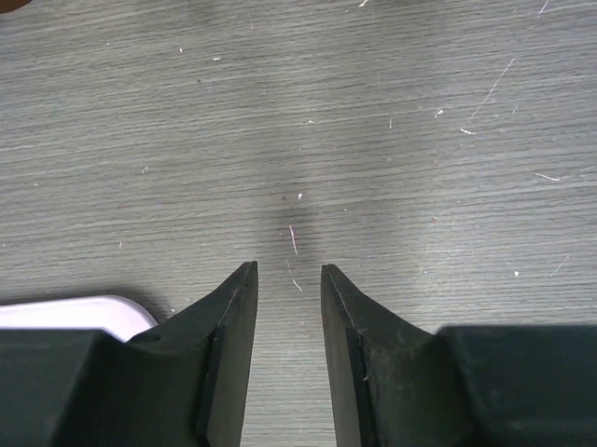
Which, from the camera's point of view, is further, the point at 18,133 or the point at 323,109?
the point at 18,133

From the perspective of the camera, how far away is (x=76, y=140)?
22.0cm

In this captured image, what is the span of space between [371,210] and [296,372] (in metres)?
0.104

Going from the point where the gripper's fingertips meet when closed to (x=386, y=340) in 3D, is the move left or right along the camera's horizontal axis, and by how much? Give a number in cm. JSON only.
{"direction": "right", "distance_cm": 2.0}

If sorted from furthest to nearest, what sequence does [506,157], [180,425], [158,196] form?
[158,196]
[506,157]
[180,425]

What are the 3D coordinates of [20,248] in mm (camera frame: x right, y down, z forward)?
(-174, 13, 230)

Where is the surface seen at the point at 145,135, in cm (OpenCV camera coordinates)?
(-8.7, -5.4, 21.5)

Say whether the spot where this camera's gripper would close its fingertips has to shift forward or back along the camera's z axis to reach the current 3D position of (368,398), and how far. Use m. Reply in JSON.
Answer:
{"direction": "back", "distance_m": 0.086}

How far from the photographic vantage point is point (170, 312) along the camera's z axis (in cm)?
22.2

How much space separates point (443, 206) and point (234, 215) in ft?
0.381

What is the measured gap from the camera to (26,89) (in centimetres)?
22.1

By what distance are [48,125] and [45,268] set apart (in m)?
0.089

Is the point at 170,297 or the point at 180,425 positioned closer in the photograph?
the point at 180,425

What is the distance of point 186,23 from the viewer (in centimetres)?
20.6

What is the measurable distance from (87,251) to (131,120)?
0.085 meters

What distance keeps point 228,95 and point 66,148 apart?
0.346 feet

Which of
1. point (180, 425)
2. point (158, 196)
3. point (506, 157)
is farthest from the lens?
point (158, 196)

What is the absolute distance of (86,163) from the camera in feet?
0.723

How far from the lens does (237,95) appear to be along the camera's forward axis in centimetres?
20.6

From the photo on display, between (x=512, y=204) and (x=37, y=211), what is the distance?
279 millimetres

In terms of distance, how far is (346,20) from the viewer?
7.72 inches

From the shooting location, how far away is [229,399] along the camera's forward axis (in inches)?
3.57

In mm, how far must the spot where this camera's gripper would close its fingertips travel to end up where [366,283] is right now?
73

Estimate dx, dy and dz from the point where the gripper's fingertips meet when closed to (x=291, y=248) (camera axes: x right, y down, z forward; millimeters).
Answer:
(1, -6, 60)

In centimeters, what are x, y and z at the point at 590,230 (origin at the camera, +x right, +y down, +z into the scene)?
(15.6, 0.1, 19.0)

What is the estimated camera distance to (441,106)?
0.194 meters
